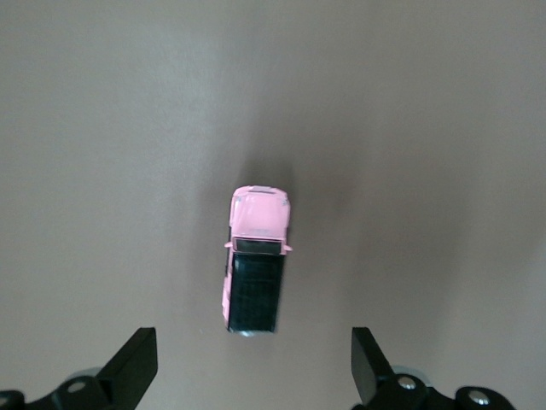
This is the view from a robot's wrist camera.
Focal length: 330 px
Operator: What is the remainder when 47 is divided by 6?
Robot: 5
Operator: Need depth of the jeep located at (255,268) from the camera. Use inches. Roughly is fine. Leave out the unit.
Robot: 11
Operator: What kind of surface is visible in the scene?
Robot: It is a plain, smooth, greyish surface.
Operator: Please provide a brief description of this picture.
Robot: A small pink toy vehicle with a dark top lies on a plain greyish surface, with two black gripper fingers visible at the bottom edge.
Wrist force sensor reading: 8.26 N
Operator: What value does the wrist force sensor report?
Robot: 8.26 N
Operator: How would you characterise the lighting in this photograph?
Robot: Rather dim, with soft shadows
